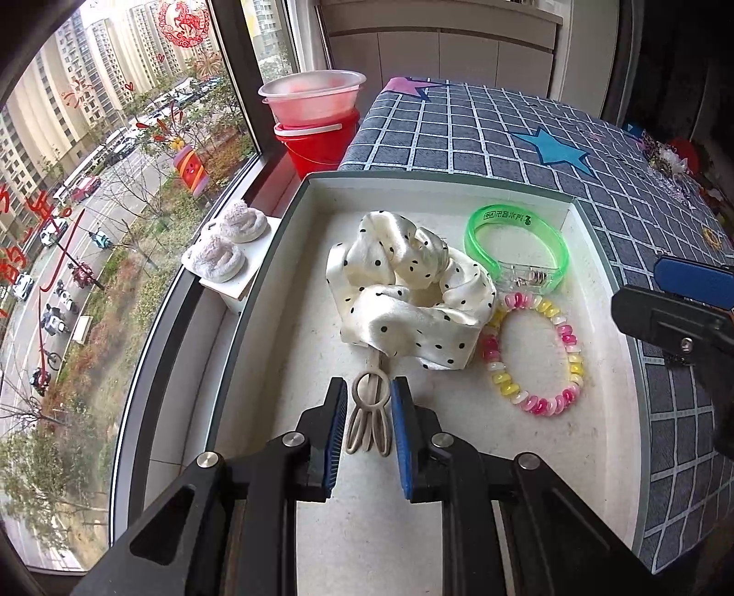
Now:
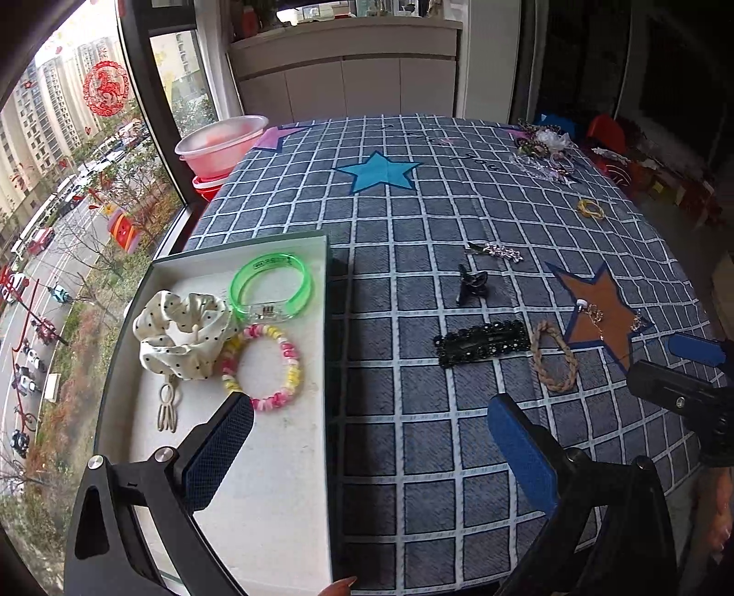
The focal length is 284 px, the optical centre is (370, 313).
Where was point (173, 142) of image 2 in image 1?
[255, 85]
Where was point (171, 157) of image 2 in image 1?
[250, 101]
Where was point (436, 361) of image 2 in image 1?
[663, 362]
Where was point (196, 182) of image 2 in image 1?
[278, 129]
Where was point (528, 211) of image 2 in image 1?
[678, 228]
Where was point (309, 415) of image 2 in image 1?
[590, 417]
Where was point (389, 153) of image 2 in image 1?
[553, 133]
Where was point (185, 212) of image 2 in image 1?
[258, 161]
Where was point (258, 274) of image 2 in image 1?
[484, 226]
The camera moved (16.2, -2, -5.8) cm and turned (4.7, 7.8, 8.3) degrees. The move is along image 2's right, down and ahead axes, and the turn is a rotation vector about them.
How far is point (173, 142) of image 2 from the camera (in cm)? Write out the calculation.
Match in image 1: (255, 85)
Lens distortion: too large to triangulate
Estimated depth ≈ 82.5 cm
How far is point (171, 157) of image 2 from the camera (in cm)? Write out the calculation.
Match in image 1: (250, 101)
Lens distortion: too large to triangulate
Estimated depth ≈ 86.8 cm
